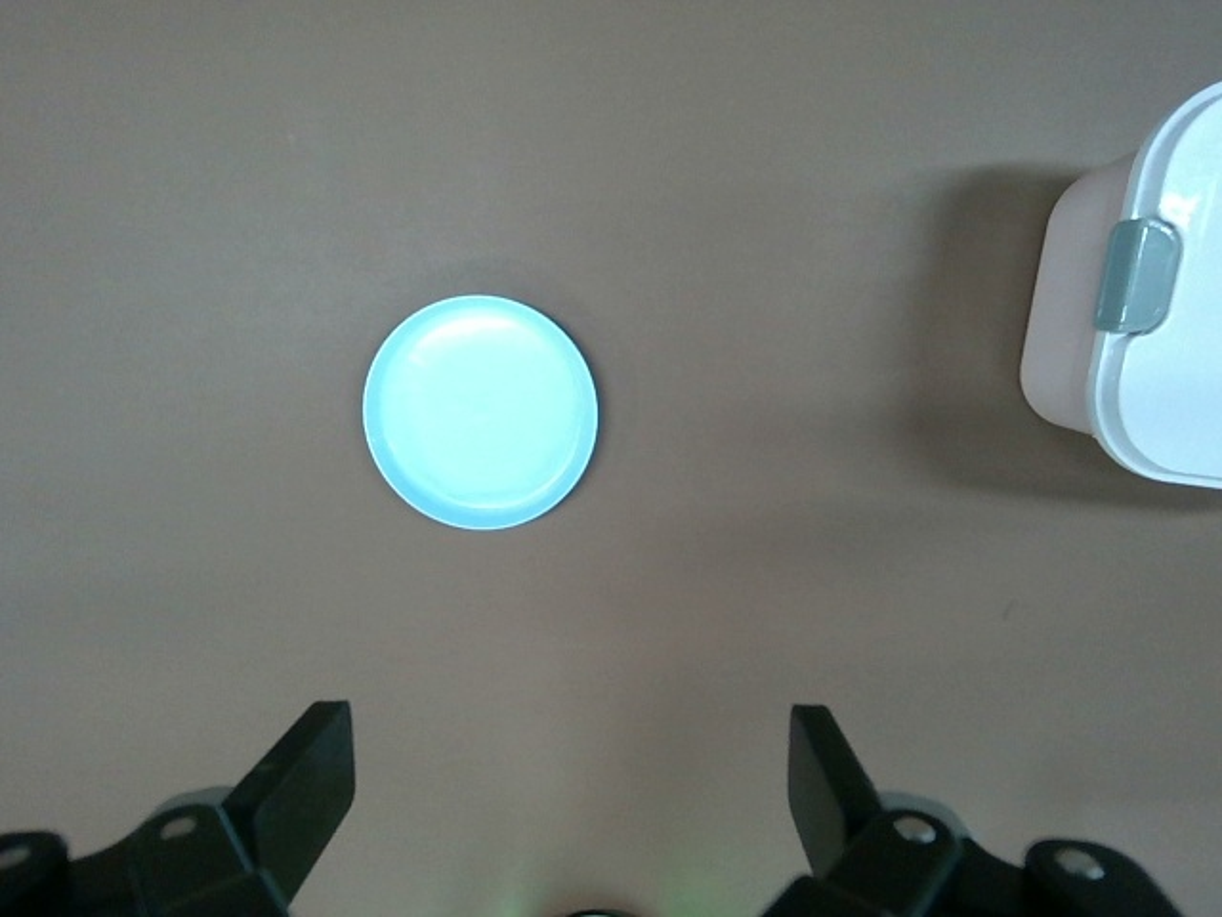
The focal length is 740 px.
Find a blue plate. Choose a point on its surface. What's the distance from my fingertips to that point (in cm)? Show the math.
Where the fingertips would meet: at (570, 746), depth ≈ 16.4 cm
Blue plate: at (482, 402), depth ≈ 59.6 cm
Ahead = object depth - fingertip depth = 59.6 - 16.4 = 43.2 cm
Right of the fingertips ≈ -9.8 cm
Down from the fingertips ≈ -11.4 cm
Total distance = √(ahead² + right² + down²) = √(43.2² + (-9.8)² + (-11.4)²) = 45.7 cm
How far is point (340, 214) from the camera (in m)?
0.57
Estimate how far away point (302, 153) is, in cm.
56.6
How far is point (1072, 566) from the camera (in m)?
0.62
